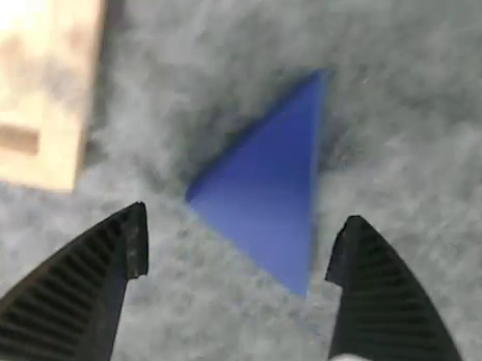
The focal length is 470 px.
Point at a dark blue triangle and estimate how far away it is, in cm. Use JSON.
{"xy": [268, 182], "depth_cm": 12.3}
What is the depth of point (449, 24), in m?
0.110
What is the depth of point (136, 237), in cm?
11.7
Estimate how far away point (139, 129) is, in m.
0.126
